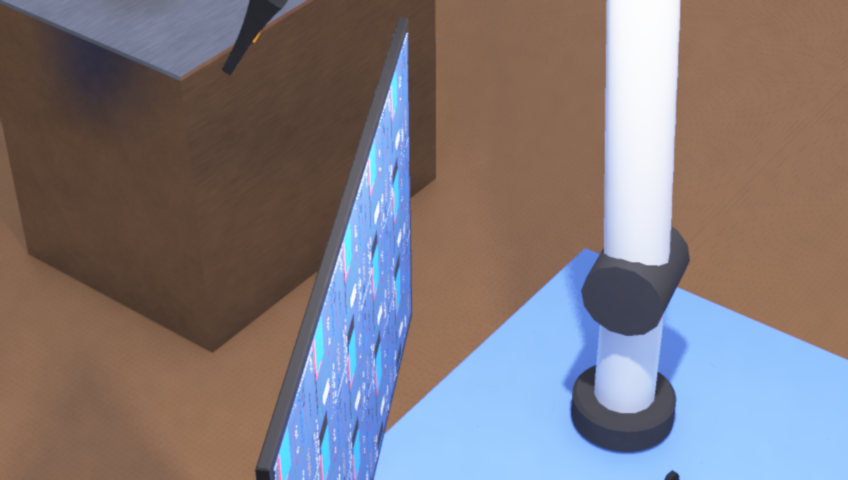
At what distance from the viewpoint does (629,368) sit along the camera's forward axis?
146.0 centimetres

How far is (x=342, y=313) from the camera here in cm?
105.4

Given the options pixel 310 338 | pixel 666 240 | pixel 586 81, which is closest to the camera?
pixel 310 338

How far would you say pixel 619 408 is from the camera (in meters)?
1.49

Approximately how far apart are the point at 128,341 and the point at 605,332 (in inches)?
53.55

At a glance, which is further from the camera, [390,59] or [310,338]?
[390,59]

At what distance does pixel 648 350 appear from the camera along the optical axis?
1452 mm

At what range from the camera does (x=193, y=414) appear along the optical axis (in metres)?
2.49

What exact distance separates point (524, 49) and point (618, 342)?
6.610 ft

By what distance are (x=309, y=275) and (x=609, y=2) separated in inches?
61.56

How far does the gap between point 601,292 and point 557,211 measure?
152.4 cm

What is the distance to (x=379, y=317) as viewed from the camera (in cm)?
123.2

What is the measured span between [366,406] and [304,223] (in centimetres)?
150.1

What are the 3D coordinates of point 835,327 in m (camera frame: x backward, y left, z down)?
(-2.653, -0.701, 0.149)

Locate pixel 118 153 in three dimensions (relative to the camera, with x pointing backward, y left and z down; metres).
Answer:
(-2.476, 0.486, -0.138)

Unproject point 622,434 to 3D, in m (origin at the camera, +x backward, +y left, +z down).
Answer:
(-1.484, -0.189, 0.185)

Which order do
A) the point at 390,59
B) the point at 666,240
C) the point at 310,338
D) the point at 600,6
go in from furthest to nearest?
the point at 600,6, the point at 666,240, the point at 390,59, the point at 310,338

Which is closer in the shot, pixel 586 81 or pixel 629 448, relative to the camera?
pixel 629 448

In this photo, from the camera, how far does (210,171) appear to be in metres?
2.42

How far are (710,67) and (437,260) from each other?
34.94 inches

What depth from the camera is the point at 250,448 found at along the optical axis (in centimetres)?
243.0

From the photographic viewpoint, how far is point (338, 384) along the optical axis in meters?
1.06
